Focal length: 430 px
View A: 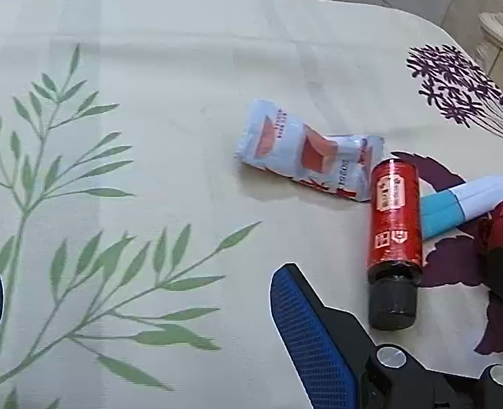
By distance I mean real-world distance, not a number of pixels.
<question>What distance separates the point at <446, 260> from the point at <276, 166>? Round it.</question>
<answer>4 in</answer>
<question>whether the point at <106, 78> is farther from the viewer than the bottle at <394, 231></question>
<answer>yes</answer>
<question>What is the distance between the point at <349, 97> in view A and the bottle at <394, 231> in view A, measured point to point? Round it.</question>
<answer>4 in</answer>
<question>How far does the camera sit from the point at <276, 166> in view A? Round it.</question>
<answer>7 in</answer>
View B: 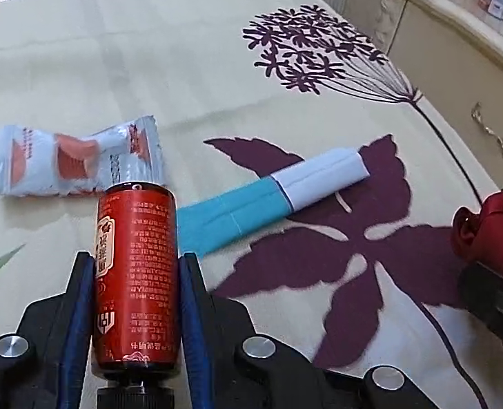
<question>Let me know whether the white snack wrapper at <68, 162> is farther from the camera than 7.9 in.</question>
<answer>no</answer>
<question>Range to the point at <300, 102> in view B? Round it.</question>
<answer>9 in</answer>
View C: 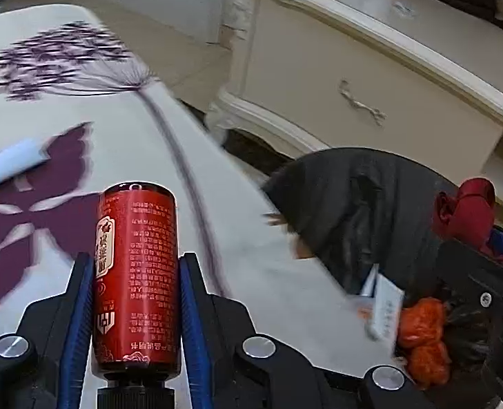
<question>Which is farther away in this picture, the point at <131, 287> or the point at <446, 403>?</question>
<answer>the point at <446, 403></answer>
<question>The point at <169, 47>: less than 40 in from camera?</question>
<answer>no</answer>
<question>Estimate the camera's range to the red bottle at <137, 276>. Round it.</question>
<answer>4 in</answer>
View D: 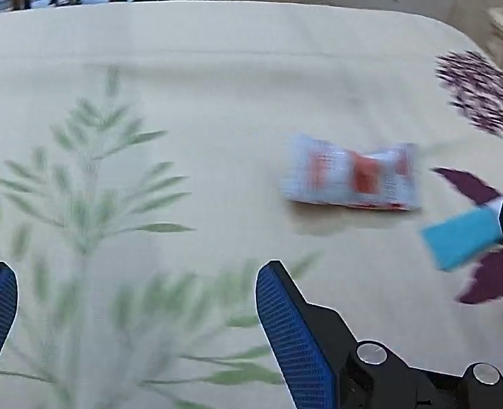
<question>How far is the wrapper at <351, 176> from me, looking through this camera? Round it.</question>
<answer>7 in</answer>
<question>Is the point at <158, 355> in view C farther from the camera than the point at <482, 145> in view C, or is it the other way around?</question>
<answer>the point at <482, 145> in view C</answer>
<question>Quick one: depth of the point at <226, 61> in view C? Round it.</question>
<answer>61 in</answer>
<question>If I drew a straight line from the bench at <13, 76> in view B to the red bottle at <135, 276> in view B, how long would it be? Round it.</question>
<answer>7 in</answer>
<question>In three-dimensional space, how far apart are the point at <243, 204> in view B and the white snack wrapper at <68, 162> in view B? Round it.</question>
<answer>3 in</answer>
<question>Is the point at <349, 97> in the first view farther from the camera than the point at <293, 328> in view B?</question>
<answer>yes</answer>
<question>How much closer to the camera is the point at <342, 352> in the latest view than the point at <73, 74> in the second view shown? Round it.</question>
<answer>5 in</answer>
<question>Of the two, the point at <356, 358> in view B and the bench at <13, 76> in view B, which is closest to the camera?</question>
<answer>the point at <356, 358> in view B</answer>
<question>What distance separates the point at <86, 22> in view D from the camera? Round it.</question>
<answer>10 in</answer>
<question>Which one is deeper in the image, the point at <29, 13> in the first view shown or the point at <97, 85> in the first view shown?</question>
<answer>the point at <29, 13> in the first view shown</answer>
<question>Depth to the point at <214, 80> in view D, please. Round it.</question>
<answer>9 in</answer>
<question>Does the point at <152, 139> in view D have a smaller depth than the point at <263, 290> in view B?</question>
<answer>no</answer>
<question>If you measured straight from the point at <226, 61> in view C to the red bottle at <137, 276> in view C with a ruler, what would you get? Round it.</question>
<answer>61 in</answer>
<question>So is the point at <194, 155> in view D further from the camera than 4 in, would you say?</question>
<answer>yes</answer>
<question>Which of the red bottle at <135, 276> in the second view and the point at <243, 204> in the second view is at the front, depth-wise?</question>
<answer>the red bottle at <135, 276> in the second view</answer>
